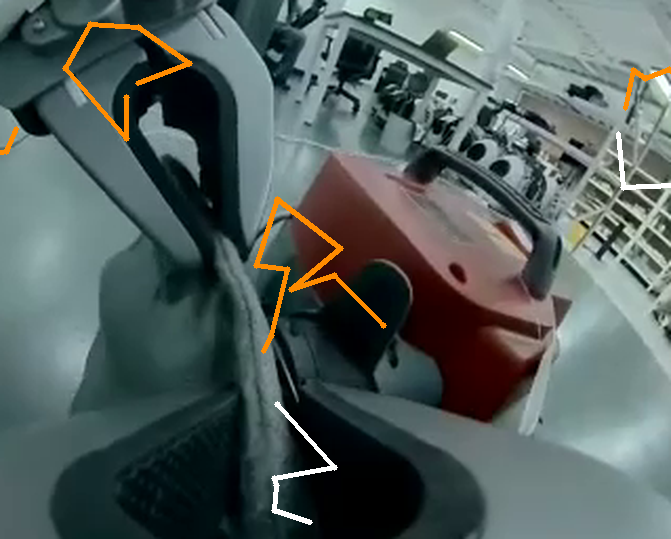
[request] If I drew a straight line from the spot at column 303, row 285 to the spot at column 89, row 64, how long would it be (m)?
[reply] 0.161 m
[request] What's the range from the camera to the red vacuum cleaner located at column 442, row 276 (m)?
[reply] 0.147 m
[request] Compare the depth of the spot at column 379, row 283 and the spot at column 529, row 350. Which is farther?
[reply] the spot at column 529, row 350
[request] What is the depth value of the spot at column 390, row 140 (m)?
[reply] 2.291 m
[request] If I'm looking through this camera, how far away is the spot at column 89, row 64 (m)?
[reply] 0.084 m
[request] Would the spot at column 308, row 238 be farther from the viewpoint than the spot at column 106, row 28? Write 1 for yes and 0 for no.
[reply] 1
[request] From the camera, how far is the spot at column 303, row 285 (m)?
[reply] 0.196 m
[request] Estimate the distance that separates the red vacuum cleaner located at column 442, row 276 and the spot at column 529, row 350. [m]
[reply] 0.073 m
